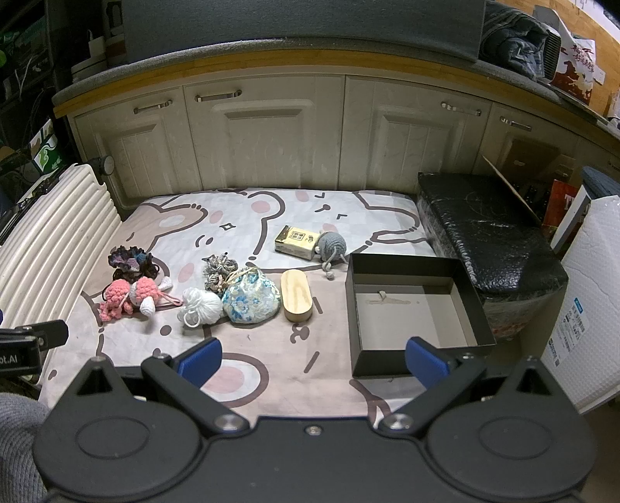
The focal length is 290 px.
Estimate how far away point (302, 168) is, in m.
0.615
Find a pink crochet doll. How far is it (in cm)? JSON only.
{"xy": [117, 303], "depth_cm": 36.6}
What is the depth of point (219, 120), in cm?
53.0
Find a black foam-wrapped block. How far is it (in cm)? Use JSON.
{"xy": [474, 221], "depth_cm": 45.1}
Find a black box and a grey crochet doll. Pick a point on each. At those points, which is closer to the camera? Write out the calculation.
Black box: at (431, 301), depth ≈ 42.1 cm
Grey crochet doll: at (330, 247), depth ≈ 46.8 cm
Compare the depths: 42.1 < 46.8
Answer: black box
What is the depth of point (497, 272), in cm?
37.0
